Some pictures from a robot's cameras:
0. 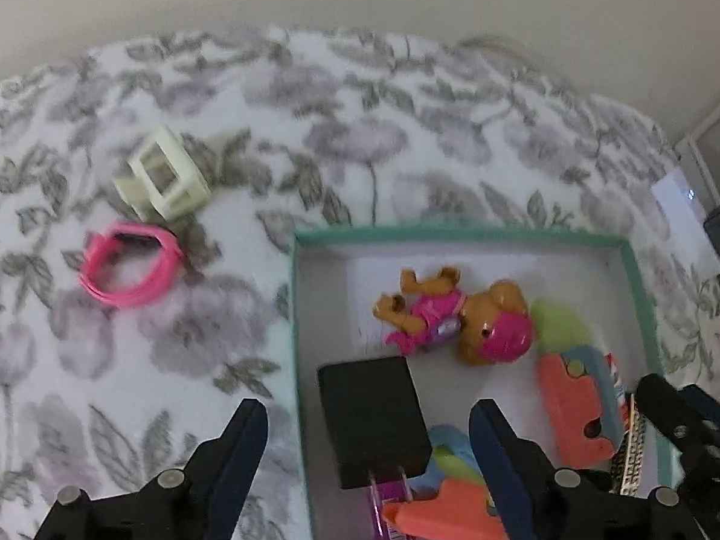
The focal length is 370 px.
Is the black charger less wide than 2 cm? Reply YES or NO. NO
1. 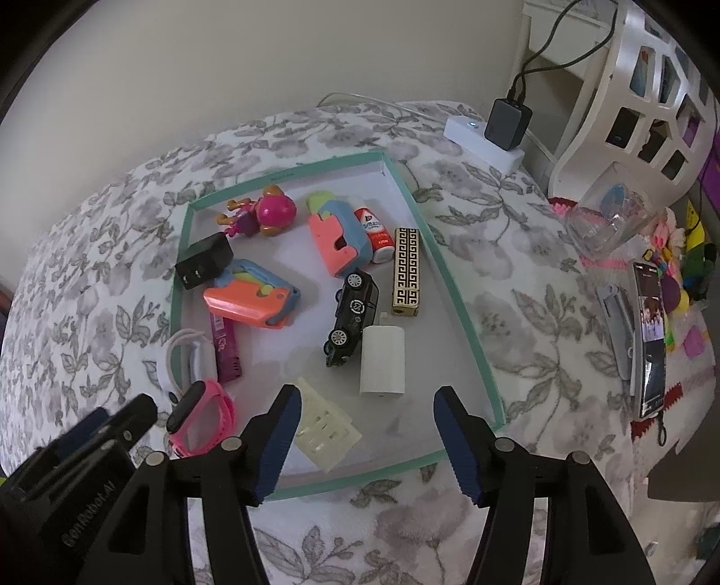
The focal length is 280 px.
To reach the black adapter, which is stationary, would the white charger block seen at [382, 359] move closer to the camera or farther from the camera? farther
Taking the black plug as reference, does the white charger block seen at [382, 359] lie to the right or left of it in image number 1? right
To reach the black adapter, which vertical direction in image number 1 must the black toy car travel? up
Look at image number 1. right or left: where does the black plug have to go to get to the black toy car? right
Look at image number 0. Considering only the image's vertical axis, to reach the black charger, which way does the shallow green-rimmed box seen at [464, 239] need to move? down
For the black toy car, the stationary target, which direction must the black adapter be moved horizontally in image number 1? left
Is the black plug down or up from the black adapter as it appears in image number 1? down
